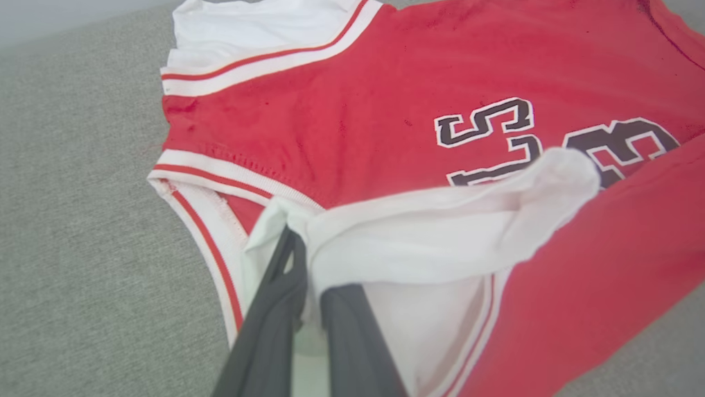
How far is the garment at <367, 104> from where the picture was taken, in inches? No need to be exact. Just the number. 9
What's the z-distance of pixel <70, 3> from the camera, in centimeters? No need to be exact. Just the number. 33
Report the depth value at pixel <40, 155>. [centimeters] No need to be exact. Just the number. 19
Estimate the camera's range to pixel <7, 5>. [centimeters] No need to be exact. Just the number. 32
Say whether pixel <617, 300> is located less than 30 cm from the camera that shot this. yep
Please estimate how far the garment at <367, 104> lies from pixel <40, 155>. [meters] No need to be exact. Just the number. 0.20
